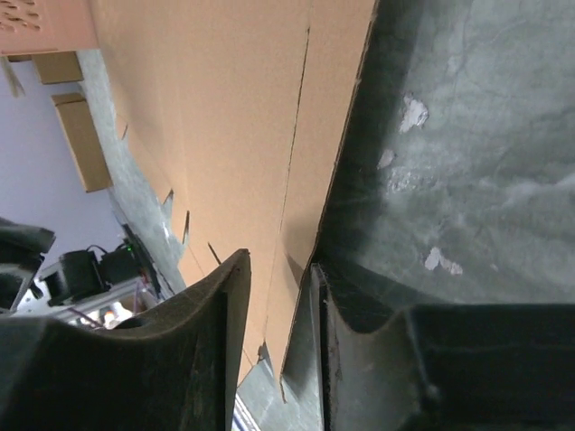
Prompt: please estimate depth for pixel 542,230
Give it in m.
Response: About 0.074 m.

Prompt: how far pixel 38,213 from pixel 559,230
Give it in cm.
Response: Somewhere around 98.0 cm.

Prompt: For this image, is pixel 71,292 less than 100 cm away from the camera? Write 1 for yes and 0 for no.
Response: 1

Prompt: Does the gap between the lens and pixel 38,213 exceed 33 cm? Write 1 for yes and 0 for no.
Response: 1

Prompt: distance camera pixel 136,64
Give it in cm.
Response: Maybe 28.4 cm.

